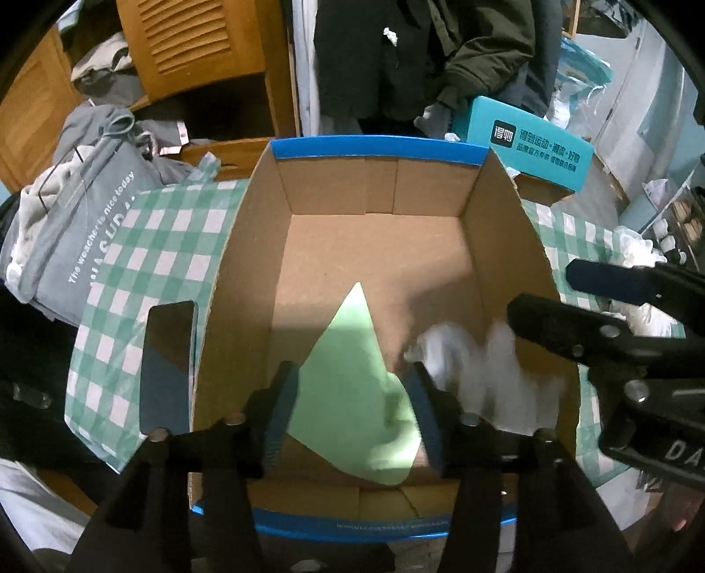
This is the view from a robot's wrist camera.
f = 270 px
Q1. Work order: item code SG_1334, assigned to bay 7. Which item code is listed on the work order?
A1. The item code on the work order is SG_1334.

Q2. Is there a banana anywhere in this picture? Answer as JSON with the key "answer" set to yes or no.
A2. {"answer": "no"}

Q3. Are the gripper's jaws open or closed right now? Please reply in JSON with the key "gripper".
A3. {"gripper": "open"}

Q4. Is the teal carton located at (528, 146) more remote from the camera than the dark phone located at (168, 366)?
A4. Yes.

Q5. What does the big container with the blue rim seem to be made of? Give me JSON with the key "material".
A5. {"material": "cardboard"}

